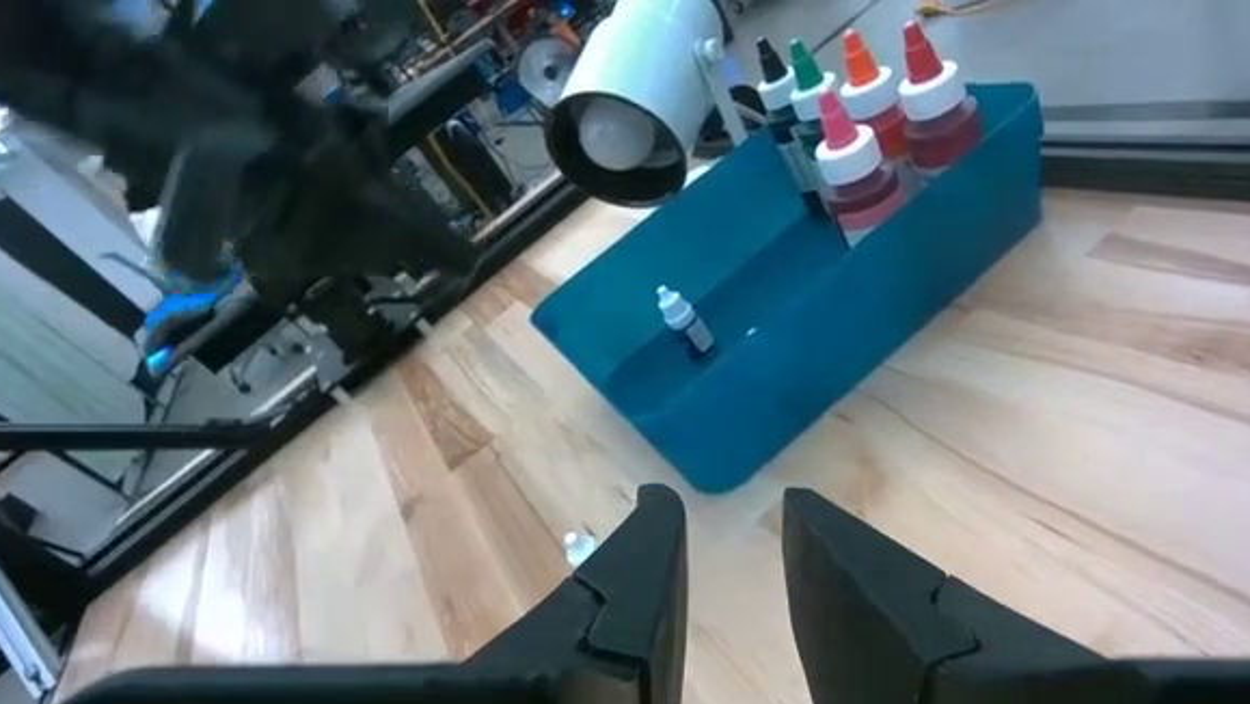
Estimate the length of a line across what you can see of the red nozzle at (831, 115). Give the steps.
True span ≈ 2.4 cm
Opposite edges: (821, 96), (847, 146)
Span in pixels = √((847 − 821)² + (146 − 96)²) = 56 px
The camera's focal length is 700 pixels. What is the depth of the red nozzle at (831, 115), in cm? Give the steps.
Depth = focal length × true span / span in pixels = 700 × 2.4 / 56 = 30.0 cm
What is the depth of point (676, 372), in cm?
43.4
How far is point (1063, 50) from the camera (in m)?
2.281
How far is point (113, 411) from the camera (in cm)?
404.2
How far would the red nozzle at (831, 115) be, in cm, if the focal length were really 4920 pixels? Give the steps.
Depth = focal length × true span / span in pixels = 4920 × 2.4 / 56 = 210.9 cm
